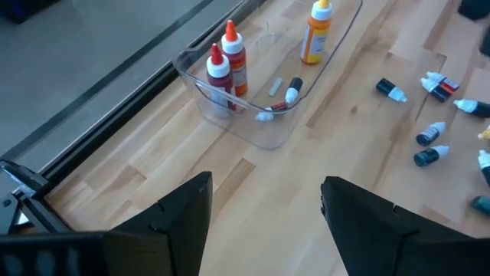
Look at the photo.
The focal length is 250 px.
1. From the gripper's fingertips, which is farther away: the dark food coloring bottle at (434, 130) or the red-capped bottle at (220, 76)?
The dark food coloring bottle.
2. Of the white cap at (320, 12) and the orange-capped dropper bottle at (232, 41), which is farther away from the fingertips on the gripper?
The white cap.
